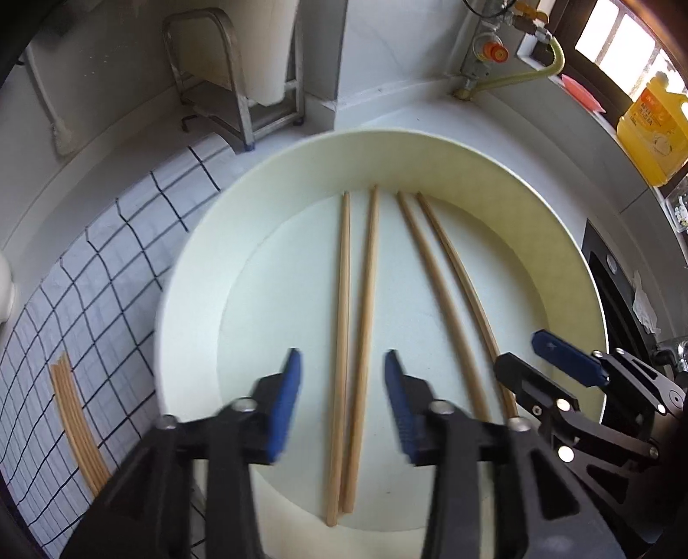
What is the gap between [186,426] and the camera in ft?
0.224

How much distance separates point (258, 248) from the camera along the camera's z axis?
18.0 centimetres

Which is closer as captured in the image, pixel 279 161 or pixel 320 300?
pixel 279 161

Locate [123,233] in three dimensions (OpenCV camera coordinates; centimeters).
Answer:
(-21.5, -4.7, 19.1)

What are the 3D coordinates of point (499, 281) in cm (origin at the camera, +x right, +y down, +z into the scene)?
(12.8, 0.0, 19.3)

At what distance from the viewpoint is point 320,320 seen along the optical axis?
16.5 centimetres

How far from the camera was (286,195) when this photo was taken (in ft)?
0.568

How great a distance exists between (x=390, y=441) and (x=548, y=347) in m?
0.116

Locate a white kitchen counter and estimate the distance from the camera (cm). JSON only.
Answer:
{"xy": [413, 107], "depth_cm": 32.4}

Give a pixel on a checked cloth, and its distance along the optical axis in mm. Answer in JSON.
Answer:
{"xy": [126, 241], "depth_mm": 194}

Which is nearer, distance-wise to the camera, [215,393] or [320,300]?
[215,393]

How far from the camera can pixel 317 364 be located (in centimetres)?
15.4

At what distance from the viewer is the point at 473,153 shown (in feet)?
0.561

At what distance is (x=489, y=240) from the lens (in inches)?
8.15

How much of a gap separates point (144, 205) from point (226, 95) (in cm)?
19.1

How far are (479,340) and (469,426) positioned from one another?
12.3cm

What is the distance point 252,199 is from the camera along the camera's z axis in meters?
0.151

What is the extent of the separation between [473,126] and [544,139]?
145 millimetres

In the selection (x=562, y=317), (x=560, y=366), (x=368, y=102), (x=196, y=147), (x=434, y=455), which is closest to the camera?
(x=434, y=455)
